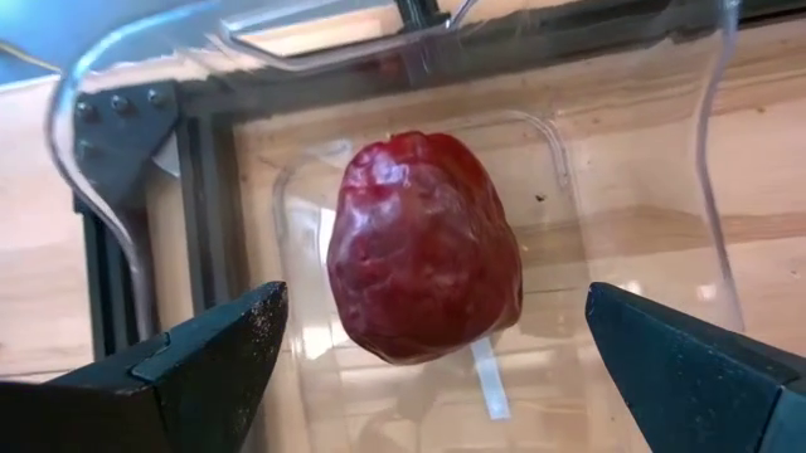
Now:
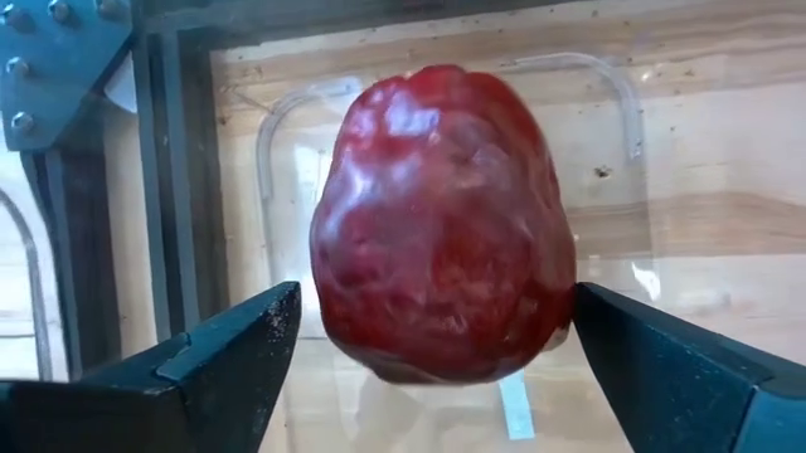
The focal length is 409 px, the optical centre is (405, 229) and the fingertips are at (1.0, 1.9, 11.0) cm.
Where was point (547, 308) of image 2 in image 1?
[496, 290]
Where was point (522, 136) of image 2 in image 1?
[467, 176]
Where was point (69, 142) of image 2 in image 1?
[126, 203]
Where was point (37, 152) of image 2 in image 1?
[99, 212]
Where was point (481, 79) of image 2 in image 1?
[438, 139]
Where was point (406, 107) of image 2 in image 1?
[386, 164]
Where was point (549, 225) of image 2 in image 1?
[491, 233]
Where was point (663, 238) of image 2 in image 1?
[592, 244]
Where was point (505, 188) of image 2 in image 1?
[456, 211]
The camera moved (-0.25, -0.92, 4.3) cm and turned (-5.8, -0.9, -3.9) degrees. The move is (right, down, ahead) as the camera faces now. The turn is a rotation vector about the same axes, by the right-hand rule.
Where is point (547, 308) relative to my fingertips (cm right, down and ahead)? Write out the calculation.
In image 1: (496, 290)
Lens distortion: small
With the camera's turn undone = (496, 290) rotated by (5.8, 0.9, 3.9) degrees = (499, 255)
Parallax in y = 255 - 308 = -53 px
Pixels from centre = 255 - 229 = 26 px
Depth = (focal length × move down - pixels from centre × move ahead) / parallax = (409 × (-0.92) - 26 × 4.3) / (-53) = (-376.28 - 111.8) / (-53) = -488.08 / (-53) = 9.2 cm
Right of the camera = (x - centre x) × depth / focal length = (547 - 405) × 9.2 / 409 = 3.2 cm
Down from the camera = (y - centre y) × depth / focal length = (308 - 229) × 9.2 / 409 = 1.8 cm
Offset = (right, down, depth) - fingertips = (3.2, 1.8, 9.2) - (1.0, 1.9, 11.0) = (2.2, -0.1, -1.8) cm
Between the fingers? maybe
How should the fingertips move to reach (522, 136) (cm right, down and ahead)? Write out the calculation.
In image 1: (467, 176)
Lens distortion: small
With the camera's turn undone = (467, 176) rotated by (5.8, 0.9, 3.9) degrees = (480, 138)
Parallax in x = 480 - 522 = -42 px
Pixels from centre = 480 - 405 = 75 px
Depth = (focal length × move right - pixels from centre × move ahead) / parallax = (409 × (-0.25) - 75 × 4.3) / (-42) = (-102.25 - 322.5) / (-42) = -424.75 / (-42) = 10.1 cm
Right of the camera = (x - centre x) × depth / focal length = (522 - 405) × 10.1 / 409 = 2.9 cm
Down from the camera = (y - centre y) × depth / focal length = (136 - 229) × 10.1 / 409 = -2.3 cm
Offset = (right, down, depth) - fingertips = (2.9, -2.3, 10.1) - (1.0, 1.9, 11.0) = (1.9, -4.2, -0.9) cm
Between the fingers? no
